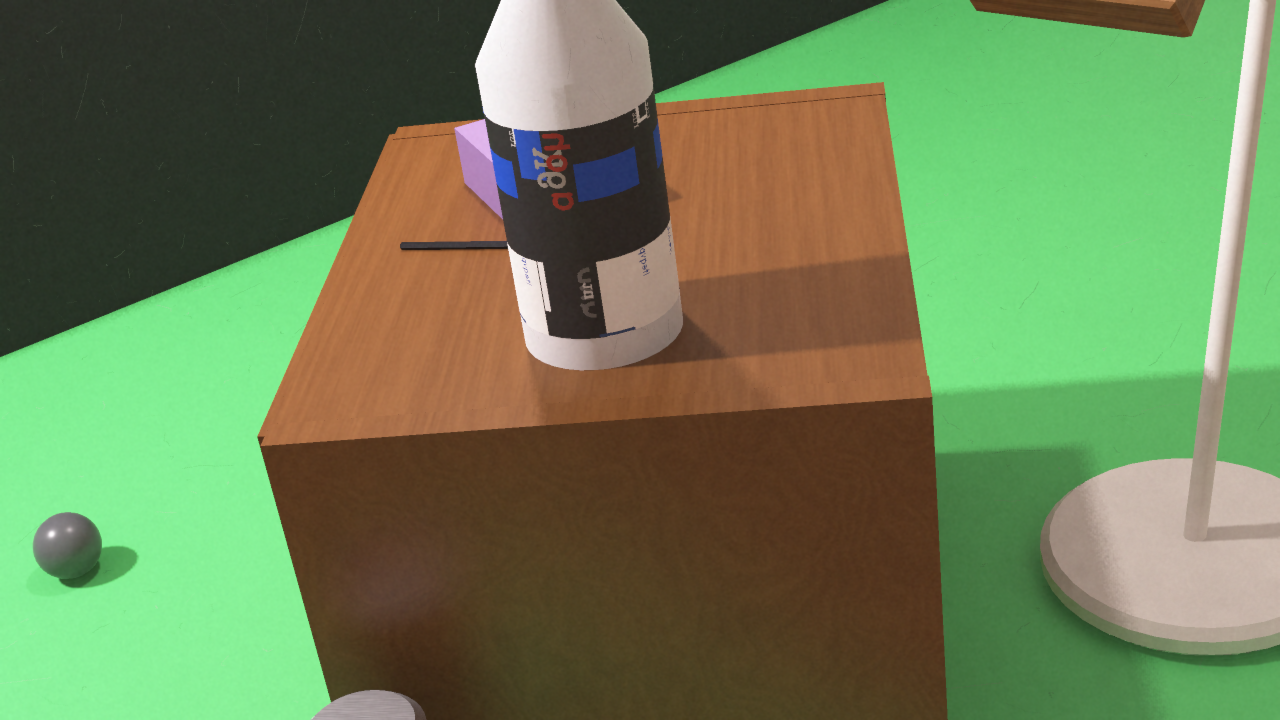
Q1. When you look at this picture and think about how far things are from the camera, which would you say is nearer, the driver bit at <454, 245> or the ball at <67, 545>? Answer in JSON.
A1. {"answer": "driver bit"}

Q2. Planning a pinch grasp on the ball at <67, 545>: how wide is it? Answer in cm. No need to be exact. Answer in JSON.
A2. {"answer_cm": 4}

